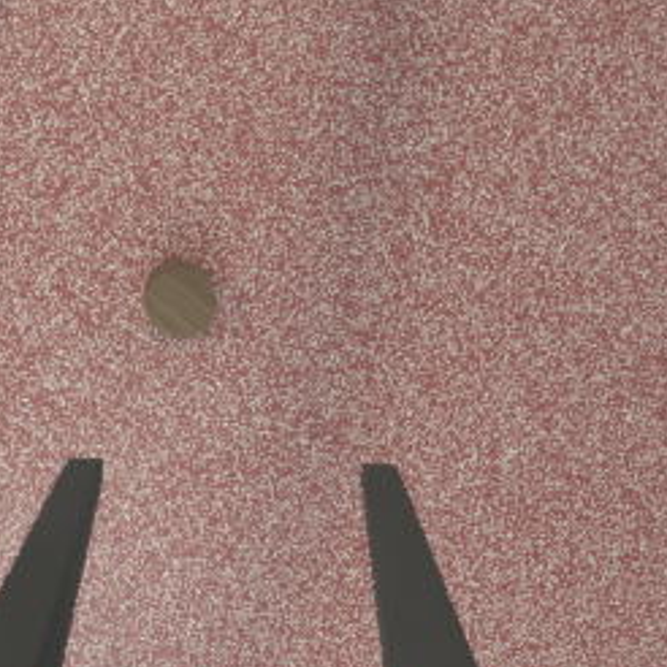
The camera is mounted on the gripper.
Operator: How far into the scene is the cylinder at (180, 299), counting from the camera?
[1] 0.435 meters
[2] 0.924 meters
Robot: [1]
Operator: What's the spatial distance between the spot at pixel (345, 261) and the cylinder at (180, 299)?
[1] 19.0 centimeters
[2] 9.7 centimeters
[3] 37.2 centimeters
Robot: [2]
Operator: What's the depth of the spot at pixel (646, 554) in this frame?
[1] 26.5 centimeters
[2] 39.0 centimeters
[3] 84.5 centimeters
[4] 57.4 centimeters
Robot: [4]
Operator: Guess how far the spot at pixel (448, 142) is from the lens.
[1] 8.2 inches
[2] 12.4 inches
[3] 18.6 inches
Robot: [3]
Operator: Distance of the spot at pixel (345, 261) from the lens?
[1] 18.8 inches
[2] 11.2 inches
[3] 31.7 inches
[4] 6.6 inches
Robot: [1]
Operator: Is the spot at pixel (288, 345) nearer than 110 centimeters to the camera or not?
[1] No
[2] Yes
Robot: [2]
